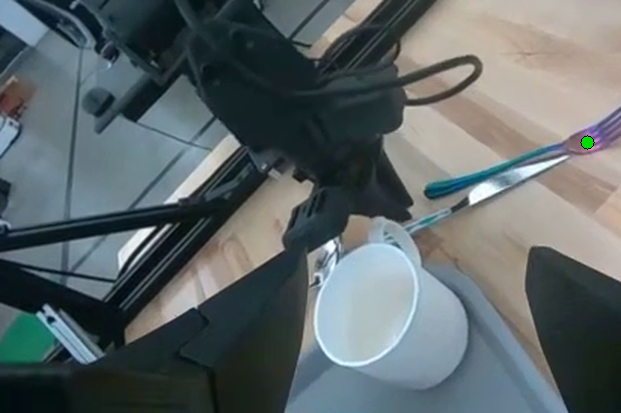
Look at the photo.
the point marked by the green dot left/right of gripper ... Right
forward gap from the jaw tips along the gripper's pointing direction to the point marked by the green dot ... 29 centimeters
